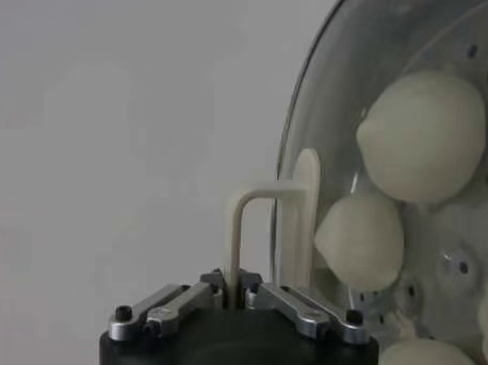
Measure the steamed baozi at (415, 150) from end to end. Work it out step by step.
Actual span ≈ 7.4 cm
Edge pixels: (392, 198), (454, 74)
Span in the image = √((454 − 392)² + (198 − 74)²) = 139 px
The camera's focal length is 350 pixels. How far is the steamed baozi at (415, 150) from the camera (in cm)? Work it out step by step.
Depth = focal length × actual span ÷ span in the image = 350 × 7.4 ÷ 139 = 18.6 cm
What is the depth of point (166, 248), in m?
0.47
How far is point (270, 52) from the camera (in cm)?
44.2
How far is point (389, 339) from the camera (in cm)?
25.8
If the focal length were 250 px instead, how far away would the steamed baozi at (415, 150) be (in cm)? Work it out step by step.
Depth = focal length × actual span ÷ span in the image = 250 × 7.4 ÷ 139 = 13.3 cm
